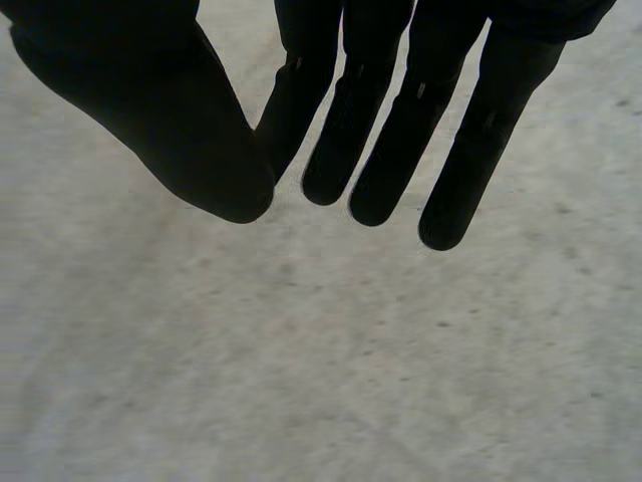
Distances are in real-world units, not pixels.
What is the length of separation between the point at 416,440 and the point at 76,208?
0.521 m

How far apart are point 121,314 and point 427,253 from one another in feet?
1.277

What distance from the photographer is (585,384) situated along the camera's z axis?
44.3 cm

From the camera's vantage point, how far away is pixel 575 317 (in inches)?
18.22

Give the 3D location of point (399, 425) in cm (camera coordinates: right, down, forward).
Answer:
(9.2, 21.0, 44.0)

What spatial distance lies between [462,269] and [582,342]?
0.157m

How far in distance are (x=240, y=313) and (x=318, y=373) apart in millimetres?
118

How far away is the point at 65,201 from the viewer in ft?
1.766

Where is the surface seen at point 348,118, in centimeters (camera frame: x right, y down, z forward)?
(1.1, -4.0, 13.5)

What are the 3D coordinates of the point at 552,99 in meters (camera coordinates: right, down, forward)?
(0.325, -0.191, 0.543)

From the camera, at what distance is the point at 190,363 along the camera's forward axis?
1.543ft

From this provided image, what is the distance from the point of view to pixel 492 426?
435 millimetres

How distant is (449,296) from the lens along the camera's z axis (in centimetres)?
47.6

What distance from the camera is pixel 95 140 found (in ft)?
1.843

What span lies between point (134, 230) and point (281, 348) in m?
0.249

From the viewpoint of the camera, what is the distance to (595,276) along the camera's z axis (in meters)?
0.475

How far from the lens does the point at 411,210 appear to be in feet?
1.673

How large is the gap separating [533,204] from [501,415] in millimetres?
259
